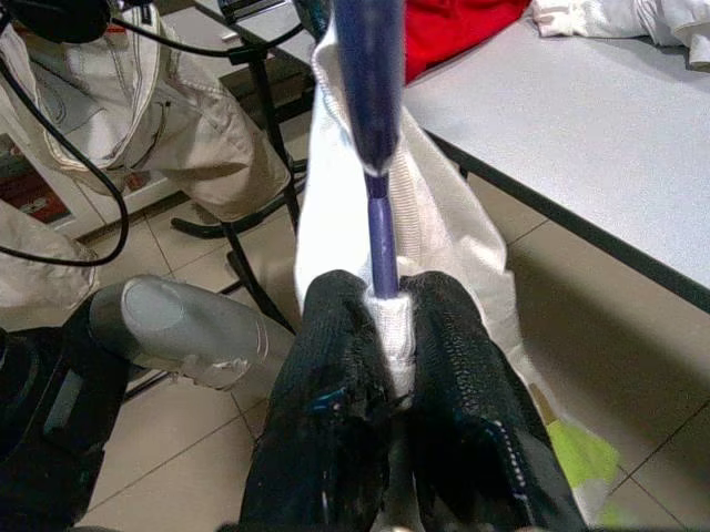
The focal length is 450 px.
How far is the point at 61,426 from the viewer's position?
314 millimetres

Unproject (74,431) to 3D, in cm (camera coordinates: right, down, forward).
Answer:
(-20.2, 12.6, 32.2)

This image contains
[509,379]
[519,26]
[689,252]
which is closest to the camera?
[509,379]

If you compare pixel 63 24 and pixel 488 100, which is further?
pixel 488 100

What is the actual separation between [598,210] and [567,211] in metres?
0.019

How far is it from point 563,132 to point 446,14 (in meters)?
0.237

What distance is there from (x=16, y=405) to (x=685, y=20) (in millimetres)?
631

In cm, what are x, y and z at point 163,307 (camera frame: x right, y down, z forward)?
(-17.6, 4.5, 41.6)

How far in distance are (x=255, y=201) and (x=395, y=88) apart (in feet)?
2.982

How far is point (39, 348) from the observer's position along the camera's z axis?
1.096ft

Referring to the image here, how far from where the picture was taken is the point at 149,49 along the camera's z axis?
638mm

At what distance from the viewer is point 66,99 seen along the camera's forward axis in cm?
70.3

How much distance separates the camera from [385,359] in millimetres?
79

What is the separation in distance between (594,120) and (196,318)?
40.5 centimetres

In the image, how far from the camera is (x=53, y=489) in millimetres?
299

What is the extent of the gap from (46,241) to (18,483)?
3.460 feet

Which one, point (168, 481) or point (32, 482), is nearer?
point (32, 482)

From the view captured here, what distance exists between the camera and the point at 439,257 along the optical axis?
130mm

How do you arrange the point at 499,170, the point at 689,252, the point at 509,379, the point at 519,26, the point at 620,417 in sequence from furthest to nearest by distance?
the point at 620,417
the point at 519,26
the point at 499,170
the point at 689,252
the point at 509,379

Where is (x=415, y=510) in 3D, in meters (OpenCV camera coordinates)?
(0.011, 0.041, 0.071)

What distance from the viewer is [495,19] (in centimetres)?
51.0

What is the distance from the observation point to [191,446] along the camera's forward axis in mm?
1005
